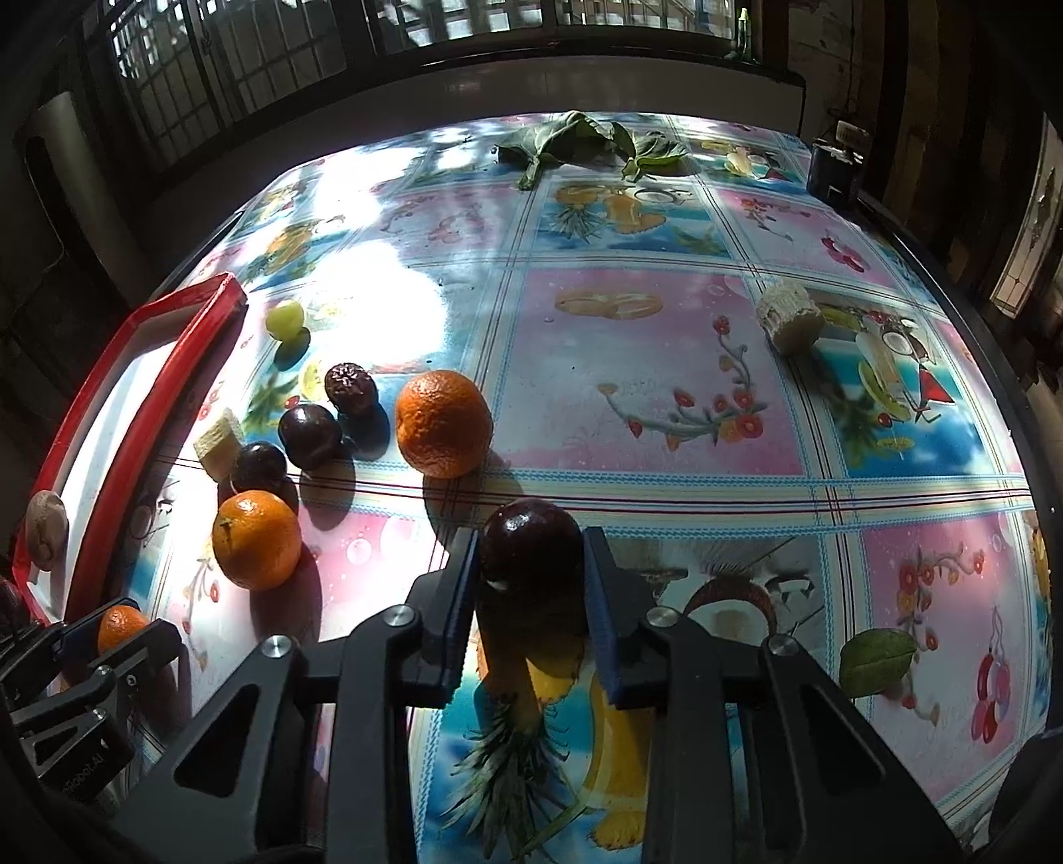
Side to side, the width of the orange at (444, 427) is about 3.2 centimeters.
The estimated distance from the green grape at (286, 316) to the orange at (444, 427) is 15.2 centimeters.
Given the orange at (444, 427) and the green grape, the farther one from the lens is the green grape.
